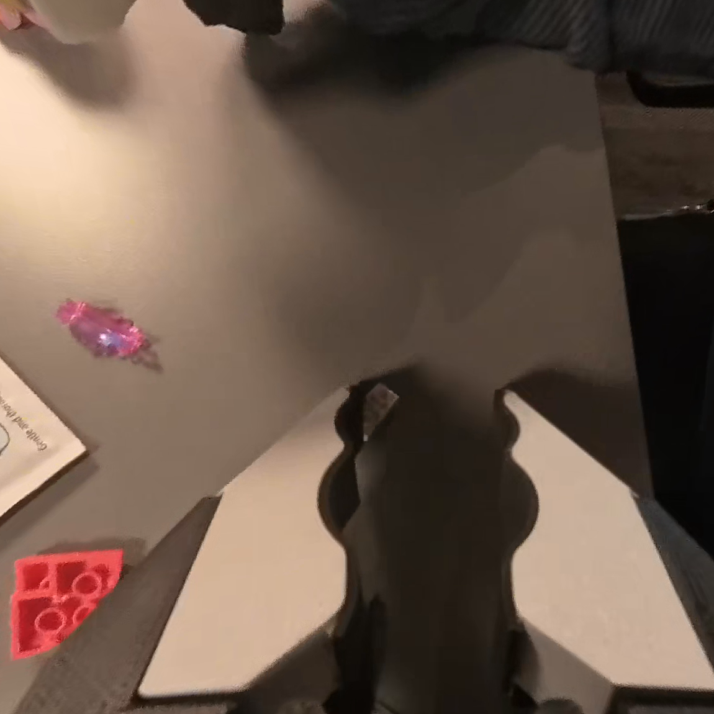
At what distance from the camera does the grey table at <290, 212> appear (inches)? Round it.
7 in.
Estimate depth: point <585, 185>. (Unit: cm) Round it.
19 cm.
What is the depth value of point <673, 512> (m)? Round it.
0.22 m.
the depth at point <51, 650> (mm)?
131 mm.
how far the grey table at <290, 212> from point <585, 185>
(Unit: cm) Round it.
11 cm.
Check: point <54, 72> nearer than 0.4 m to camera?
Yep.
